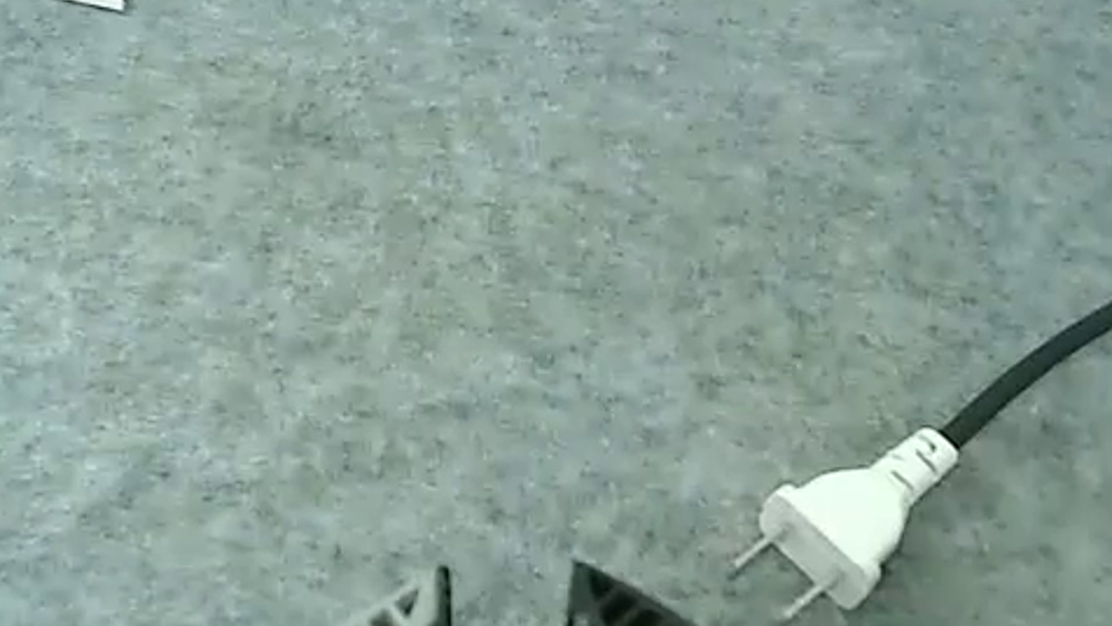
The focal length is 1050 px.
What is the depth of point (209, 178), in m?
0.248
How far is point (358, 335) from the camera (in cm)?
22.5
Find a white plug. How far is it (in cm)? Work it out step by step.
Pixel: (835, 524)
Edge pixels: (800, 487), (893, 548)
Size in the image = √((893 - 800)² + (548 - 487)²) = 111 px
Real size ≈ 2.0 cm
Distance = focal length · real size / size in the image = 1050 · 2.0 / 111 = 18.9 cm
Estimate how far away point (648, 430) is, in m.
0.216
